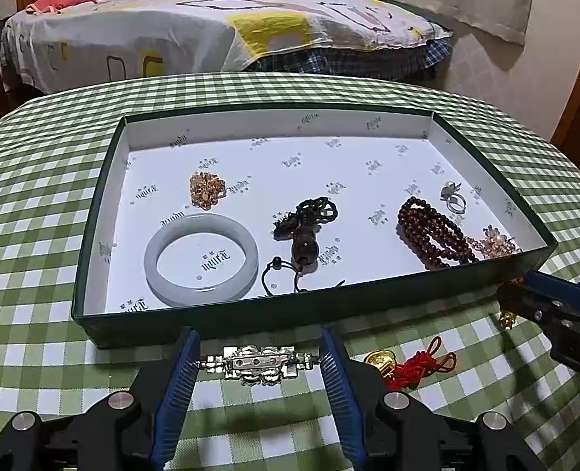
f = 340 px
the silver brooch at (259, 366)/the green tray at (315, 308) farther from lens:
green tray
which nearer the bed at (233, 21) vs pixel (511, 295):
pixel (511, 295)
distance from camera to pixel (303, 301) (meters):
0.155
nearer item, pixel (440, 19) vs pixel (106, 126):
pixel (106, 126)
camera range to pixel (122, 417) (meters):
0.064
pixel (373, 200) camera range (meters):
0.263
depth of pixel (535, 117) (meters):
1.320
